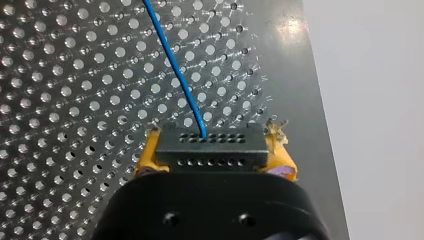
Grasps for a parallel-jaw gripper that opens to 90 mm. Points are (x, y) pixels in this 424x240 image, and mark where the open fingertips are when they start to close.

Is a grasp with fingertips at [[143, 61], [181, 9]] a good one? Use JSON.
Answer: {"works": true}

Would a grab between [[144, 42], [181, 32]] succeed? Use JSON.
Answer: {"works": true}

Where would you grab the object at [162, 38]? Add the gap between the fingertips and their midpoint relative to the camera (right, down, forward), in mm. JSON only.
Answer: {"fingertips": [[148, 41], [176, 28]], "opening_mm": 28, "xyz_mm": [-44, -79, 269]}

